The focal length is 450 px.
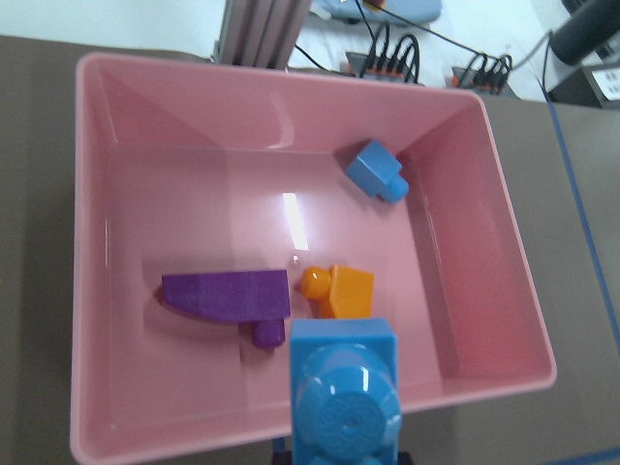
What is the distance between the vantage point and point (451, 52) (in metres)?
0.718

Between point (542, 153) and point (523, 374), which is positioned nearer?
point (523, 374)

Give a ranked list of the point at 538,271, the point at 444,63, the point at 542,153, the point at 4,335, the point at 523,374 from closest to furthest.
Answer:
the point at 4,335 → the point at 523,374 → the point at 538,271 → the point at 542,153 → the point at 444,63

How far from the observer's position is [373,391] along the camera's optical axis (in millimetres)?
114

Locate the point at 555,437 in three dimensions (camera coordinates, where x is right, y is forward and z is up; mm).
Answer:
(238, 435, -196)

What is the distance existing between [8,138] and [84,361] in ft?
0.719

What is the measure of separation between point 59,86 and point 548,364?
456 millimetres

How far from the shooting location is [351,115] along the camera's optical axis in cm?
39.5

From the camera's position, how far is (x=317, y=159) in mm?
443

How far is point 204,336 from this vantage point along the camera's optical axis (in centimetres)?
35.8

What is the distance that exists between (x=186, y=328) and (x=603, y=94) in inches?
28.64

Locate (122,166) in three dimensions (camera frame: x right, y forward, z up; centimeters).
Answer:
(-15.8, 37.8, 5.8)

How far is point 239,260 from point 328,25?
423mm

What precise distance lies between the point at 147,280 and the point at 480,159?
29.9 centimetres

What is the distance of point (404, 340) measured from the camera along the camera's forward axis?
0.413m

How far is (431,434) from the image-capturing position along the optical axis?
394 mm

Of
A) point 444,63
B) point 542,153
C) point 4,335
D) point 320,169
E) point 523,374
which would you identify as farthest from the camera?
point 444,63

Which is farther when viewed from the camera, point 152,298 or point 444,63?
point 444,63

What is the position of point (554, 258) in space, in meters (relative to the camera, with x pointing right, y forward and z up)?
(0.276, 0.508, -0.026)

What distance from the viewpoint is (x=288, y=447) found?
0.353 metres

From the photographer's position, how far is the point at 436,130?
437mm

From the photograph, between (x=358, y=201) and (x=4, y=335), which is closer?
(x=4, y=335)

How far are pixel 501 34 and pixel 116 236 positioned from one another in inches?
28.97
